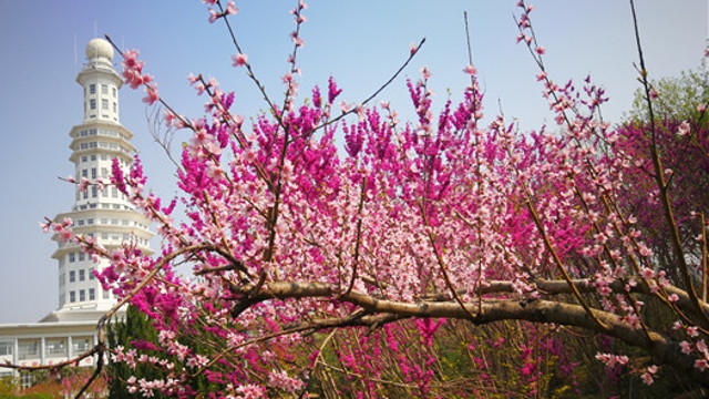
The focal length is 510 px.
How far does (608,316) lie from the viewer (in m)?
3.16

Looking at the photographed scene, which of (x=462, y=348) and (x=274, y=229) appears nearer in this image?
(x=274, y=229)

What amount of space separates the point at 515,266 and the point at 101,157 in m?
63.2

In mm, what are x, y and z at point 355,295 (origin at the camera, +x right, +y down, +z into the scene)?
(3, 564, 3031)

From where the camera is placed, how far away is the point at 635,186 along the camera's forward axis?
973cm

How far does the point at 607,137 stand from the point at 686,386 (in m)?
4.30

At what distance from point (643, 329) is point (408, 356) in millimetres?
3345

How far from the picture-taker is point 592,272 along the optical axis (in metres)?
6.63

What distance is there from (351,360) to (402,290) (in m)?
1.54

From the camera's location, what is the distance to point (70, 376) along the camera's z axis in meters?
25.4

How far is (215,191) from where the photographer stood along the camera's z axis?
16.3 ft

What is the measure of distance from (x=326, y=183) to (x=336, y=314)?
7.23 feet

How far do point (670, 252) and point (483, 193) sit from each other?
7.34 metres

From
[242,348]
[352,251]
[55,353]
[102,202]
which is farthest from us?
[102,202]

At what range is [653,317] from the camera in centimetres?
712

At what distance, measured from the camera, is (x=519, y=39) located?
3.49m

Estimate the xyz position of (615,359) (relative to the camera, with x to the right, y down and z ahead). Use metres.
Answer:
(1.69, 1.04, 3.33)

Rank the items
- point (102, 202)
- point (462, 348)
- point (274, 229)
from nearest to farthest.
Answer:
point (274, 229)
point (462, 348)
point (102, 202)

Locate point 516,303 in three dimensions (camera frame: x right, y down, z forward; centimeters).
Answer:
(104, 66, 330)

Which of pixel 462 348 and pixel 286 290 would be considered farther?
pixel 462 348

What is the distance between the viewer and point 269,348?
503 centimetres

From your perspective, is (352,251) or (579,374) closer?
(352,251)

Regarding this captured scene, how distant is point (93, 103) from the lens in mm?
63125
